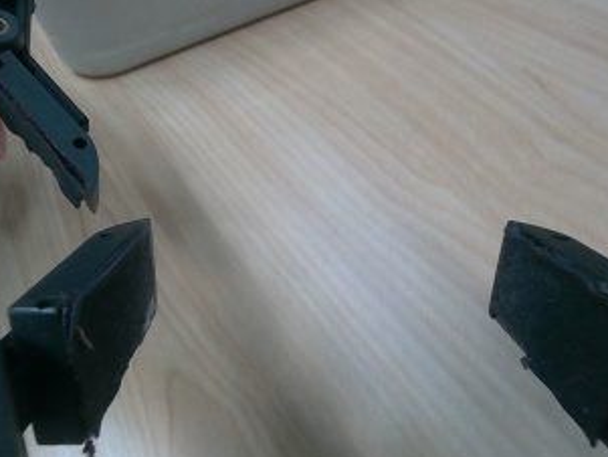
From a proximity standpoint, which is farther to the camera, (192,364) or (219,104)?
(219,104)

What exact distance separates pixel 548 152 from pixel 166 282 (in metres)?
0.173

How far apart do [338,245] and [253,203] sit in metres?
0.042

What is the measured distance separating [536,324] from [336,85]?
0.180 m

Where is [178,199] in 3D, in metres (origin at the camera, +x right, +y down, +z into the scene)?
(-0.055, -0.013, 0.191)

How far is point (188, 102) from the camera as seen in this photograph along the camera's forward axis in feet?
0.762

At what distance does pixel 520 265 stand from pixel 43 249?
17.5 centimetres

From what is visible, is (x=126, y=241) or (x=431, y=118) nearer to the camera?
(x=126, y=241)

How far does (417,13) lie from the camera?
0.279 metres

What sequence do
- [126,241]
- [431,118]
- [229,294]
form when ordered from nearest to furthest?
[126,241] → [229,294] → [431,118]

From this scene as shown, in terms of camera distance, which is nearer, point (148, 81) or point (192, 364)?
point (192, 364)

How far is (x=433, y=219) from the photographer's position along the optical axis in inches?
7.08

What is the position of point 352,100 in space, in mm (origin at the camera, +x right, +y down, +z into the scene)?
(25, -66, 228)

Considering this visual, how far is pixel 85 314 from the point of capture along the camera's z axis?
62 millimetres

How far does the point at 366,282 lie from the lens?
0.163m

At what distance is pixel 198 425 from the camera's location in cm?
13.4

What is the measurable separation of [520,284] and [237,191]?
0.424 ft

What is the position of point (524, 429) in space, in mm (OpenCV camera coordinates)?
(64, 59, 132)

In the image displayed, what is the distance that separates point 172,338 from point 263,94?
0.140 meters

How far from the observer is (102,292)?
2.63 inches

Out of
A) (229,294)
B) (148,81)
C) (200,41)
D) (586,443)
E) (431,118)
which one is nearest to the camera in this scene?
(586,443)

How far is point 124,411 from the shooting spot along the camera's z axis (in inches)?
5.40

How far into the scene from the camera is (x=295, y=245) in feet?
0.571
